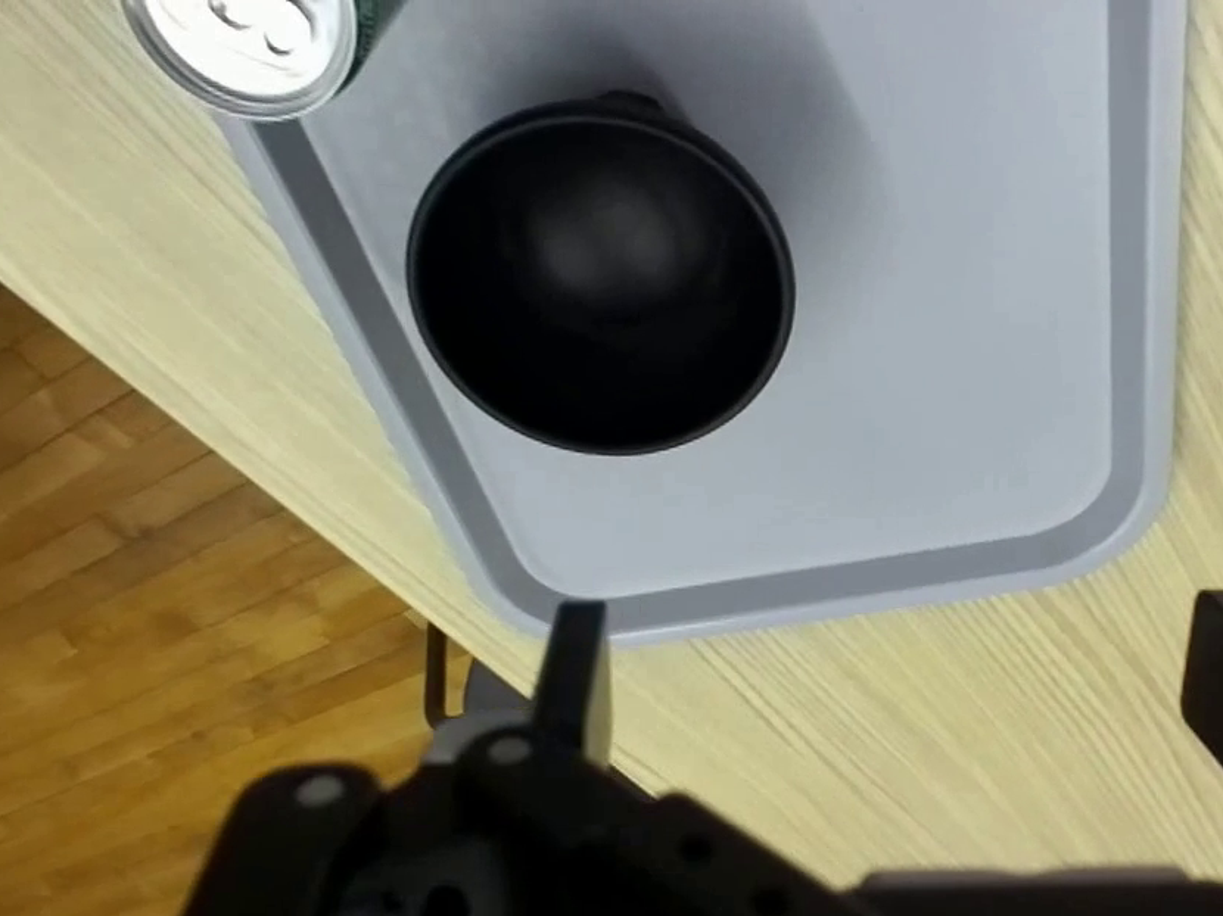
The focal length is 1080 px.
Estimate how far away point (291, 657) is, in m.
1.658
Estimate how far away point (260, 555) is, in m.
1.515
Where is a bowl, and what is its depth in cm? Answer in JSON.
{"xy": [597, 282], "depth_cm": 38.5}
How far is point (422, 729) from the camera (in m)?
1.763
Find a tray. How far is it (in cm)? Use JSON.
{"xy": [968, 383], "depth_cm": 42.8}
